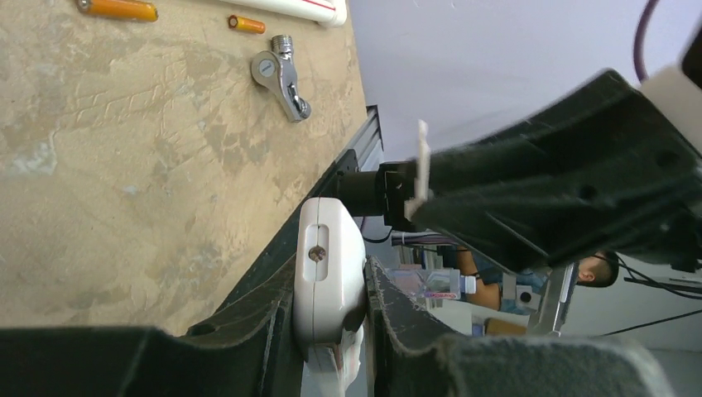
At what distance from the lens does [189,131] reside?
243mm

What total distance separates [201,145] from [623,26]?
665 mm

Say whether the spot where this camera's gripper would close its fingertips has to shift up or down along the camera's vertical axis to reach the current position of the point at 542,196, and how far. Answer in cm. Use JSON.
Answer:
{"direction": "up", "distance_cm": 2.7}

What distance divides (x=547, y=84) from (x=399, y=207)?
409 millimetres

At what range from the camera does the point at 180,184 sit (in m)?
0.23

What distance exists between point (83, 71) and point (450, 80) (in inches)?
23.69

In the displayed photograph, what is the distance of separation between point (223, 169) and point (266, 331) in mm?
226

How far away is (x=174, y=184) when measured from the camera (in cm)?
22.8

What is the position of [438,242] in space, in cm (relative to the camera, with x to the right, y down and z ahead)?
(18.4, 9.3, 80.2)

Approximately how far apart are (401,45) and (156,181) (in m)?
0.56

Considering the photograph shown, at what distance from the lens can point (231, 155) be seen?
285 mm

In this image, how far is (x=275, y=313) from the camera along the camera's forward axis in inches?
3.31

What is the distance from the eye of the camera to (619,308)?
7.094 feet

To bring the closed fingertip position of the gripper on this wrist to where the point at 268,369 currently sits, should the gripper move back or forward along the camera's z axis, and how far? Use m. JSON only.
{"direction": "back", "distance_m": 0.075}

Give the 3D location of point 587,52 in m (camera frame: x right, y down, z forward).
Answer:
(0.387, -0.250, 0.590)

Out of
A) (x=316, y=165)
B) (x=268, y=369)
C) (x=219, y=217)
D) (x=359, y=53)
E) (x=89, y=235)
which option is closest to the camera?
(x=268, y=369)

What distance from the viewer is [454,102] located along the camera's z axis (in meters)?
0.68

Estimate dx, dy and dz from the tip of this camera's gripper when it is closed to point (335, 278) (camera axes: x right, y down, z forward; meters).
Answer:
(0.002, -0.003, -0.047)

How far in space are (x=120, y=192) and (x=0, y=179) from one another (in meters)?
0.05

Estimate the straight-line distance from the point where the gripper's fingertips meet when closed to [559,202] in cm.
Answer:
10.8

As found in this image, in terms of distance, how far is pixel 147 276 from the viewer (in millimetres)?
207

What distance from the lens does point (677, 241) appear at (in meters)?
0.21

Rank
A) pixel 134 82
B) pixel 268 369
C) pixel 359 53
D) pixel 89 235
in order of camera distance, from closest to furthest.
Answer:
pixel 268 369 < pixel 89 235 < pixel 134 82 < pixel 359 53

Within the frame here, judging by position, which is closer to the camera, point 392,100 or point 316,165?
point 316,165

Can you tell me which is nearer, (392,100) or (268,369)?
(268,369)

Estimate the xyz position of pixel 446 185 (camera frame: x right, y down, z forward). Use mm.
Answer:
(50, -9, 198)

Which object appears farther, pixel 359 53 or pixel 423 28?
pixel 359 53
